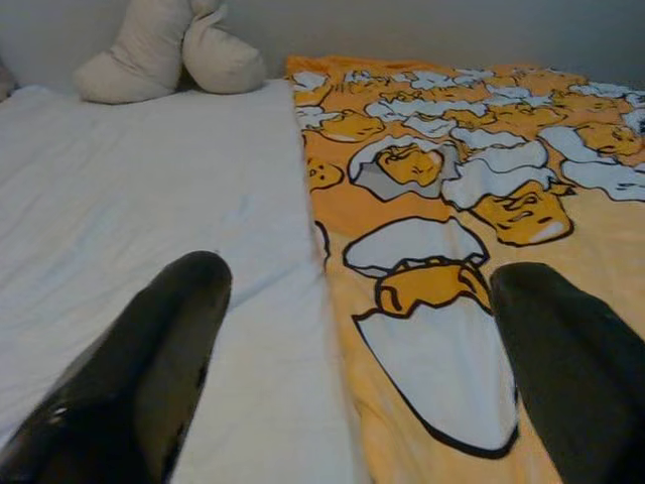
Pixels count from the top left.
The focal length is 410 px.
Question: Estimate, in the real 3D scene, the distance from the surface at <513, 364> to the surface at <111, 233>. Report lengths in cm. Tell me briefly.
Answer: It's about 50.2 centimetres.

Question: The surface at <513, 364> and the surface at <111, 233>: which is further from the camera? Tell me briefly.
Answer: It would be the surface at <111, 233>.

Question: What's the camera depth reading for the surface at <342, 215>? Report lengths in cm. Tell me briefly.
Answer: 49.3 centimetres from the camera.

